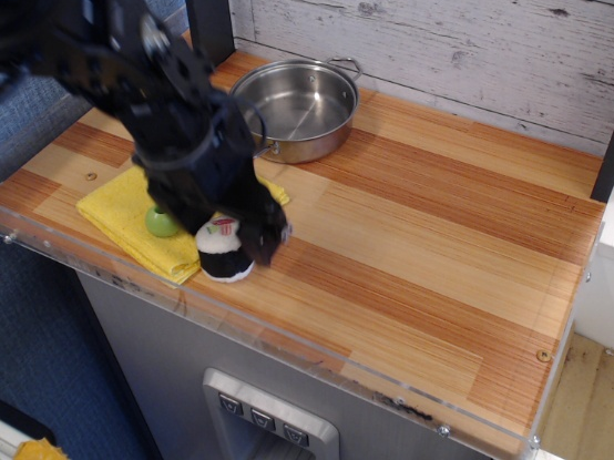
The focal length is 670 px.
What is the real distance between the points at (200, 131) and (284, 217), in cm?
7.9
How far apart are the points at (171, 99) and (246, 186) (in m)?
0.08
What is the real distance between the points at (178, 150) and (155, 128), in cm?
1.9
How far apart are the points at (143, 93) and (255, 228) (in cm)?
9.9
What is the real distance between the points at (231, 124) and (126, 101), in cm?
6.3
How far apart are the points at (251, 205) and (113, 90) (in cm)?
9.1
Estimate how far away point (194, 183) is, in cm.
34.9
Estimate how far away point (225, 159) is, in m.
0.36
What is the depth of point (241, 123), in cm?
36.3
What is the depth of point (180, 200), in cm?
40.8
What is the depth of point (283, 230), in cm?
37.1
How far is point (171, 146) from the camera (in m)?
0.33
